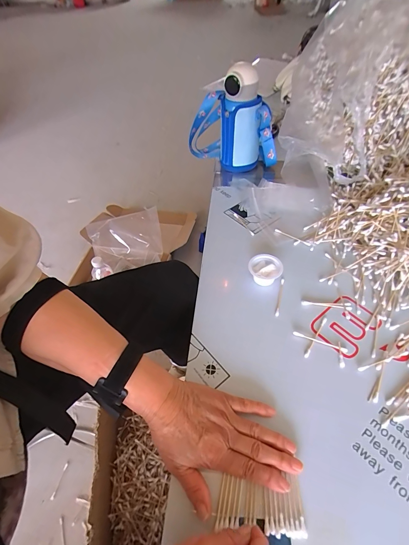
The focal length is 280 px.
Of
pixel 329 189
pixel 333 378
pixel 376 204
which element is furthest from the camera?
pixel 329 189

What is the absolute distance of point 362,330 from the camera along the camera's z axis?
40.8cm

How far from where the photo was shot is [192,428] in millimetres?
306

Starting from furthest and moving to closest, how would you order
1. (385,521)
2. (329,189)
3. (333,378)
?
(329,189) → (333,378) → (385,521)

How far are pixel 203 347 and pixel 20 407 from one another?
0.743 feet

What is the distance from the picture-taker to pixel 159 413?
0.31m

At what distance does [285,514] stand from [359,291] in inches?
12.41

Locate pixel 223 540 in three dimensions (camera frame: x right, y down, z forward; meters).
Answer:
(0.017, 0.233, 0.243)

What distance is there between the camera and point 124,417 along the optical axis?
73.2 centimetres

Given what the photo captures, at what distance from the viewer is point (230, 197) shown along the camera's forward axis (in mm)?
627

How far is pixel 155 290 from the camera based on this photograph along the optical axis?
463mm

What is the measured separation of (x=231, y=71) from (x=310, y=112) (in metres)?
0.20

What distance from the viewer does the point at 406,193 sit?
42.5cm

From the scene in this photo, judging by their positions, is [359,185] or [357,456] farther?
[359,185]

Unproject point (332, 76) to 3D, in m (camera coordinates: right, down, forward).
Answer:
(0.266, -0.407, 0.583)

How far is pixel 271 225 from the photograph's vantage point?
0.56 m

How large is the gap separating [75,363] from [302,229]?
1.474 ft

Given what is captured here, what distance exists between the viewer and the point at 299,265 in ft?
1.60

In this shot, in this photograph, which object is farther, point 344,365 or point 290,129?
point 290,129

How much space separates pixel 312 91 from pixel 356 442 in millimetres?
687

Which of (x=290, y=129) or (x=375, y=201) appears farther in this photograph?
(x=290, y=129)

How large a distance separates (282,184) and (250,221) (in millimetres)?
124

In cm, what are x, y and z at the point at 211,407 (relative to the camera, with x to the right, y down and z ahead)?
(0.8, 15.7, 32.5)
